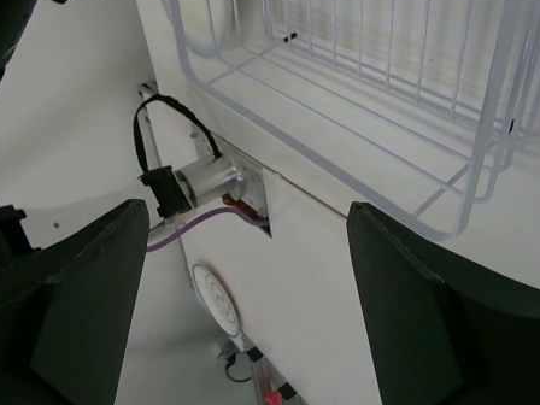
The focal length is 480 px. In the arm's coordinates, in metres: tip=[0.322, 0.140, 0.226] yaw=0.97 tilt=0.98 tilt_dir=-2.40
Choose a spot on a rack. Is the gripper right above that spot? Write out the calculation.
Rack: at (400, 24)
Where the gripper would land: (502, 79)
Error right in the picture ≈ -0.131 m
Error up in the picture ≈ -0.047 m (measured parallel to the ground, though from here the point appears above the landing spot)
Picture right, in the arm's axes = (cos(yaw), sin(yaw)) = (cos(0.97), sin(0.97)) = (0.565, 0.825)
Picture up, in the arm's axes = (-sin(yaw), cos(yaw)) = (-0.825, 0.565)
Move = error right · picture right + error up · picture up = -0.131 · (0.565, 0.825) + (-0.047) · (-0.825, 0.565) = (-0.035, -0.135) m
Target = tip + move = (0.322, 0.140) + (-0.035, -0.135) = (0.287, 0.005) m
Distance to move = √((-0.035)² + (-0.135)²) = 0.139 m
Lined up (within 0.02 m)? 0.139 ≥ 0.02, so no
